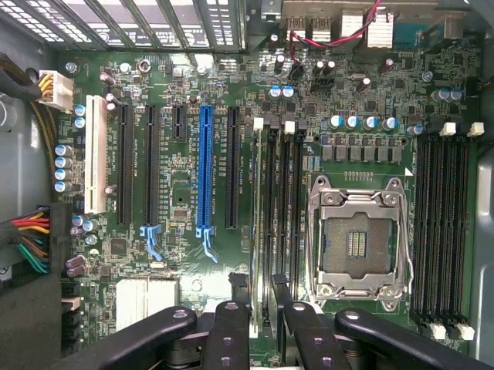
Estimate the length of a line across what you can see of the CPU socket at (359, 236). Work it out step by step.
Actual span ≈ 8.2 cm
Opposite edges: (358, 298), (361, 190)
Span in the image = √((361 − 358)² + (298 − 190)²) = 108 px
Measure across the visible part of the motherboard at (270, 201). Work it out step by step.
Actual span ≈ 30.7 cm
Opposite edges: (74, 215), (474, 188)
Span in the image = √((474 − 74)² + (215 − 188)²) = 401 px
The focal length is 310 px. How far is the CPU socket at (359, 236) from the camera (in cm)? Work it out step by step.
Depth = focal length × actual span / span in the image = 310 × 8.2 / 108 = 23.5 cm
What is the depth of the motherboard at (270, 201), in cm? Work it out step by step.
Depth = focal length × actual span / span in the image = 310 × 30.7 / 401 = 23.7 cm
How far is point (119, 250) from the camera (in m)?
0.23
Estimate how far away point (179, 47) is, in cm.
22.3
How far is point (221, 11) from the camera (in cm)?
17.4
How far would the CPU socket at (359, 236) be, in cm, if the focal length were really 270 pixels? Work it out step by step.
Depth = focal length × actual span / span in the image = 270 × 8.2 / 108 = 20.5 cm
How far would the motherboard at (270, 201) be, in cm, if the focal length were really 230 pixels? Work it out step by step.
Depth = focal length × actual span / span in the image = 230 × 30.7 / 401 = 17.6 cm
